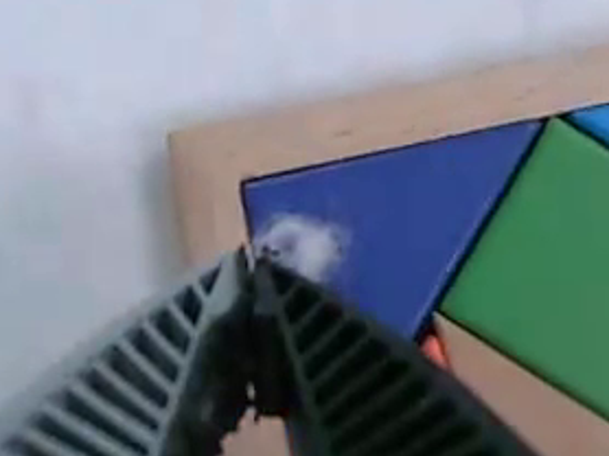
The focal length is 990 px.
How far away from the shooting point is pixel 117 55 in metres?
0.16

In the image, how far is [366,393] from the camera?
0.10 meters

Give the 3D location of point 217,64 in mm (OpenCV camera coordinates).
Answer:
(-14, -27, 161)

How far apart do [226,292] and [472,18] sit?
0.234ft

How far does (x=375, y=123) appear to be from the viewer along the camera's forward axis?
0.519ft

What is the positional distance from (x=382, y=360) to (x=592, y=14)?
0.09 m

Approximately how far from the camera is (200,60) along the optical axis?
0.530 ft

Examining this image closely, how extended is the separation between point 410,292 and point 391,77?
0.04 m

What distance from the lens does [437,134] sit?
15.8cm

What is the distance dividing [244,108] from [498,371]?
0.188 ft

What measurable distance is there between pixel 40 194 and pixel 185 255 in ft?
0.08

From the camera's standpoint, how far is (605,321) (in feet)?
0.50

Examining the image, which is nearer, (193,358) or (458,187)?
(193,358)

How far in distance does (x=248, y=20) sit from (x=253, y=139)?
20mm

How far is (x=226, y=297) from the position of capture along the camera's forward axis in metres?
0.12

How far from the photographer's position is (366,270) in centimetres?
15.4

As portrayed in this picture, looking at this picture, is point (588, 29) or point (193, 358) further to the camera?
point (588, 29)

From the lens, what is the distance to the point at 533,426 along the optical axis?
0.15 m

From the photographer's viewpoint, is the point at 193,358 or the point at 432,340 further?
the point at 432,340

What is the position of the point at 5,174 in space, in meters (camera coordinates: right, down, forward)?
(-0.048, -0.009, 0.159)

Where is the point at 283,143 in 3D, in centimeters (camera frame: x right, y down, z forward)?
(-0.3, -1.4, 15.9)
